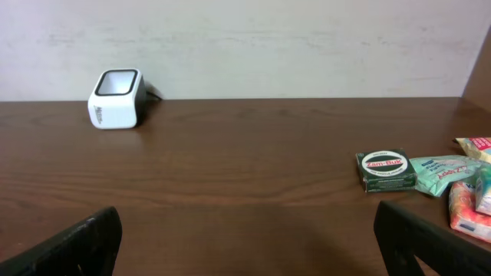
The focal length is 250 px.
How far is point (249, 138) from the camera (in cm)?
46.4
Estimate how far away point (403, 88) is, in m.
0.615
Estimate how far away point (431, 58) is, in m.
0.579
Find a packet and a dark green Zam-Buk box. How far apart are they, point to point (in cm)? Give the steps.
Packet: at (440, 169), depth ≈ 33.8 cm
Dark green Zam-Buk box: at (387, 173), depth ≈ 33.2 cm
Difference in the image plane ≈ 7.7 cm
Depth difference = 33.8 - 33.2 = 0.6 cm
Total distance = sqrt(difference in the image plane^2 + depth difference^2) = sqrt(7.7^2 + 0.6^2) = 7.7 cm
